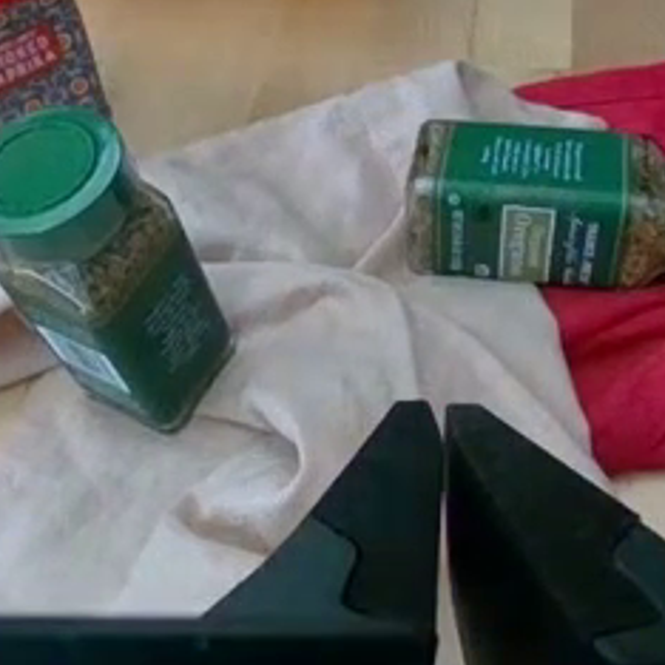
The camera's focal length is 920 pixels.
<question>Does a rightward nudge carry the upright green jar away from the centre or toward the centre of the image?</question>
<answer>Toward the centre.</answer>
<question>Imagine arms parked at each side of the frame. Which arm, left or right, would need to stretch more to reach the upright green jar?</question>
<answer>Right.</answer>
